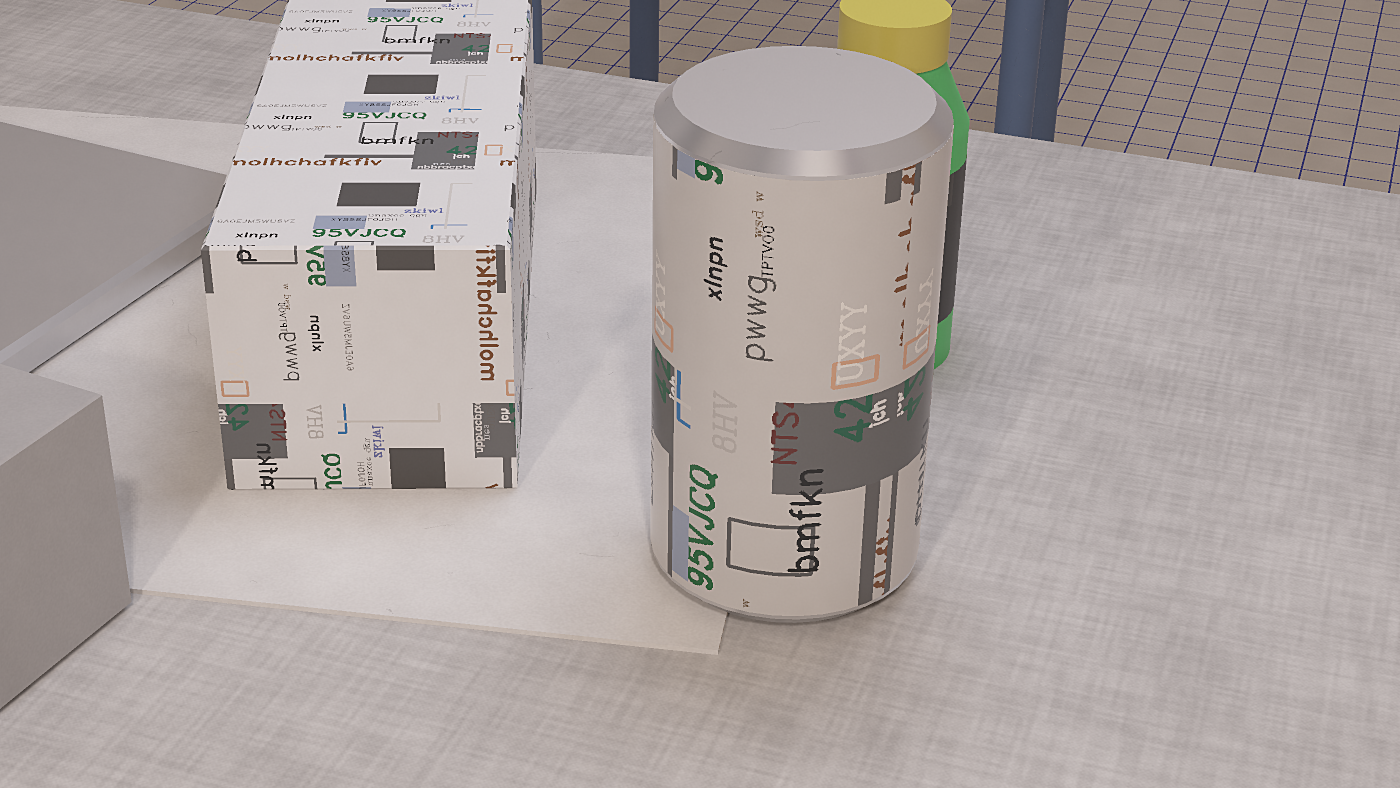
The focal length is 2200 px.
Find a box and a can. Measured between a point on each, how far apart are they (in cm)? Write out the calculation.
Box: pixel (378, 250), depth ≈ 52.9 cm
Can: pixel (794, 326), depth ≈ 47.4 cm
Difference in the image plane ≈ 10.0 cm
Depth difference = 52.9 - 47.4 = 5.5 cm
Straight-line distance = √(difference in the image plane² + depth difference²) = √(10.0² + 5.5²) = 11.4 cm
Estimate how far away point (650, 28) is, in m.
2.070
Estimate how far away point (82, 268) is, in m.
0.641
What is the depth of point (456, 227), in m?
0.539
